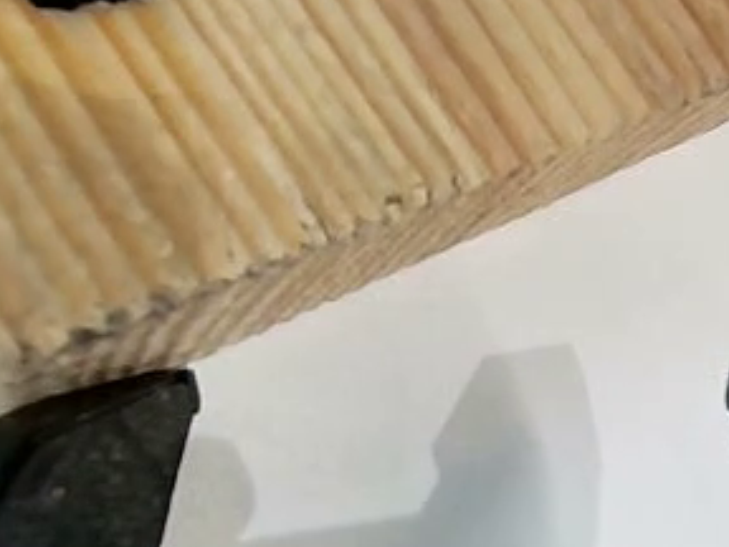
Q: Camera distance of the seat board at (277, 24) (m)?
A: 0.100 m from the camera.
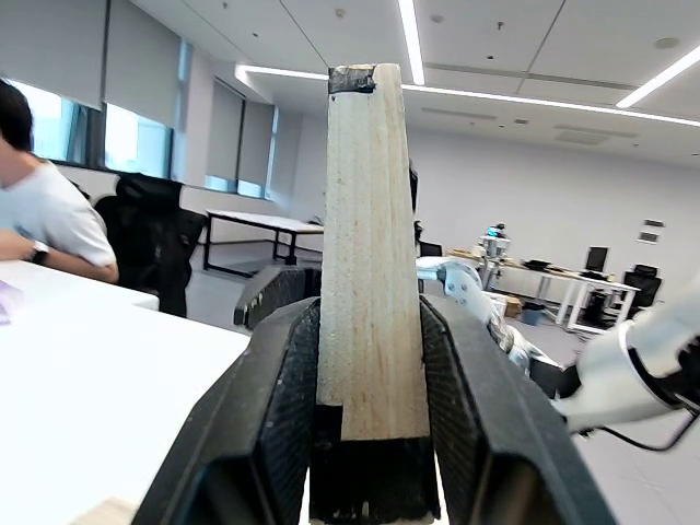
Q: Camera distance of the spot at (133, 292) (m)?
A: 0.742 m from the camera.
